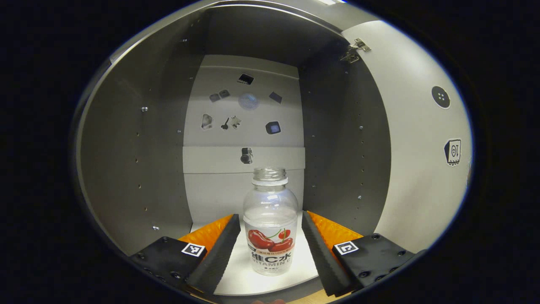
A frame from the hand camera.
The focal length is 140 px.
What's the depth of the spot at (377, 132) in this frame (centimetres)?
About 18.6 cm.

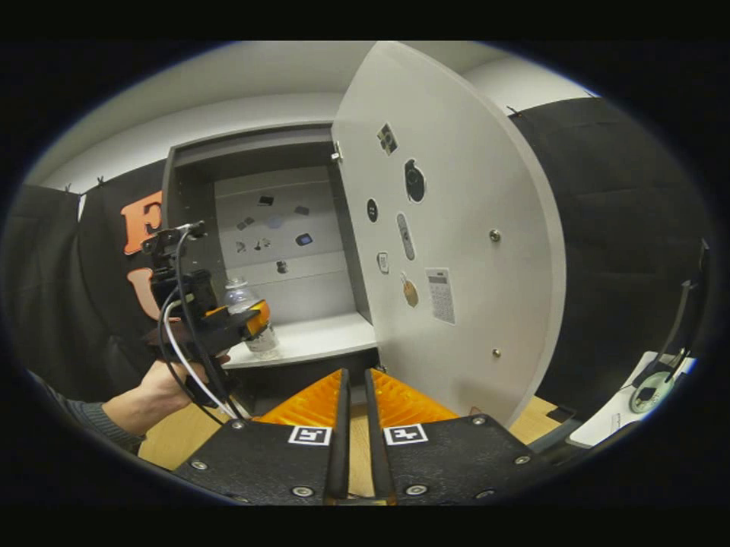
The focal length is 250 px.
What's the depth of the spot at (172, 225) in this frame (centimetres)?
About 32.8 cm.

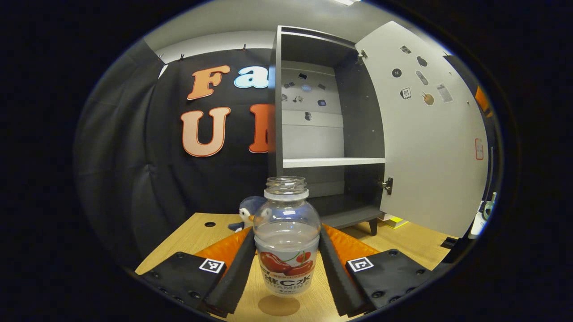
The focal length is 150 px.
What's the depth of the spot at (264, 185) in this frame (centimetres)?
About 77.0 cm.

